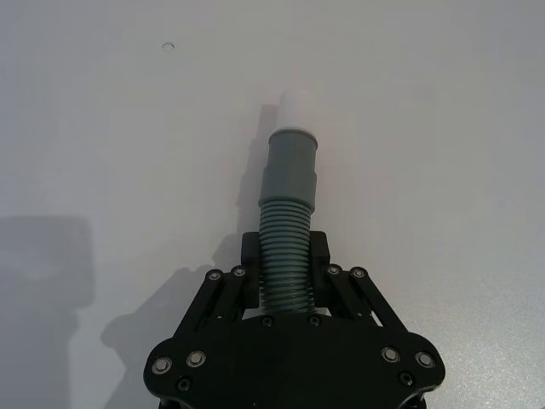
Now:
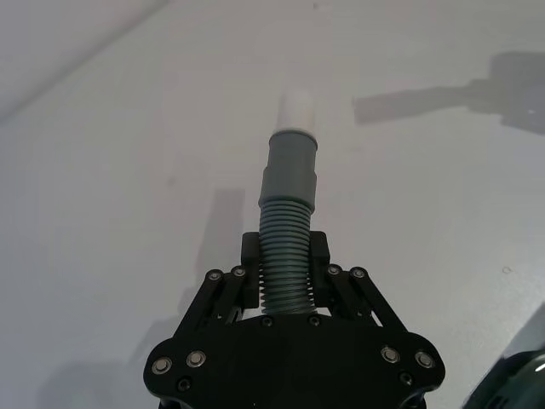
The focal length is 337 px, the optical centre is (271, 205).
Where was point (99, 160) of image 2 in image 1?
out of view
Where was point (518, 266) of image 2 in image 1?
out of view
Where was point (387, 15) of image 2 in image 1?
out of view
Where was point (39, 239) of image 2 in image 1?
out of view
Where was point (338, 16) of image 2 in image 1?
out of view
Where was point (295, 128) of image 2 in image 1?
moved
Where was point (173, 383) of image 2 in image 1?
on the gripper
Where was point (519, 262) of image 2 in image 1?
out of view
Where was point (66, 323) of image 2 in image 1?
out of view
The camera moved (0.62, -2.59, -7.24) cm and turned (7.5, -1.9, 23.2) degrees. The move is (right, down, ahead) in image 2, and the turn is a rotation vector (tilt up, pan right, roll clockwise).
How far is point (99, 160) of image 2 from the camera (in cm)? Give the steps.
Same point in image 1: out of view, so can't triangulate
Depth ~ 28.6 cm
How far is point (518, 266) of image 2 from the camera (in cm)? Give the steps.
Same point in image 1: out of view, so can't triangulate
Depth ~ 21.1 cm
